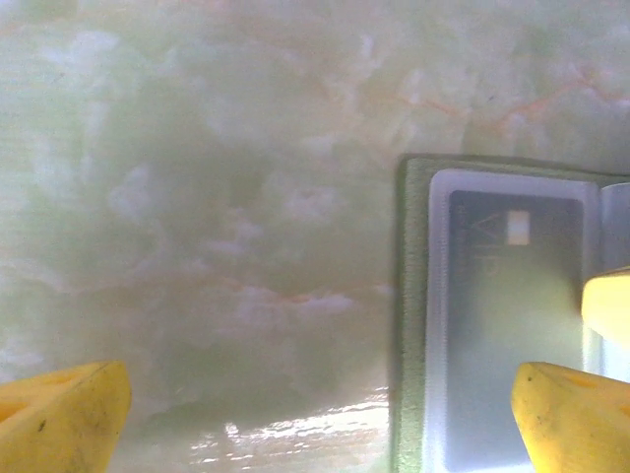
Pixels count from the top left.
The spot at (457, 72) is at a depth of 5 in.
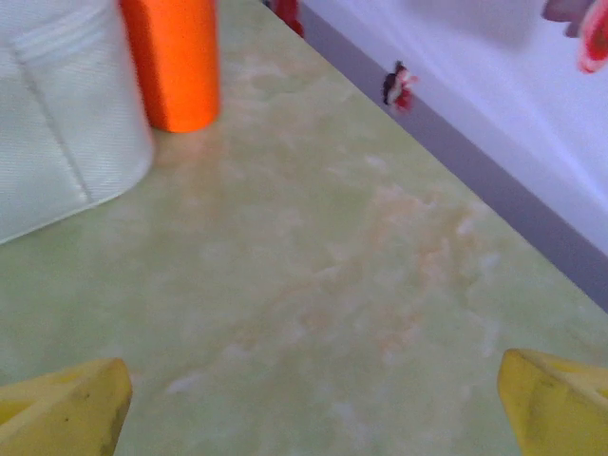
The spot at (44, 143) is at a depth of 6 in.
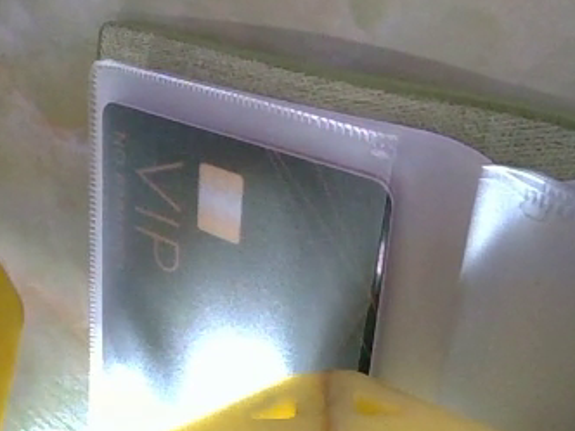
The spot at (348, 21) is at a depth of 4 in.
